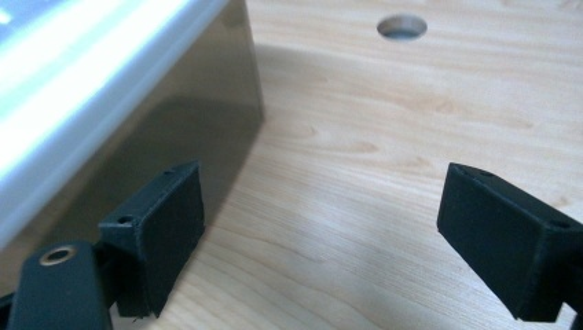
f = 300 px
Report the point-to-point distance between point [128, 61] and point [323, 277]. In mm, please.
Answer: About 149mm.
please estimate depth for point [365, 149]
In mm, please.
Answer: About 225mm.
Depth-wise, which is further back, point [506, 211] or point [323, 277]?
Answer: Point [323, 277].
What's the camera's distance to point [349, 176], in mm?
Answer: About 213mm.
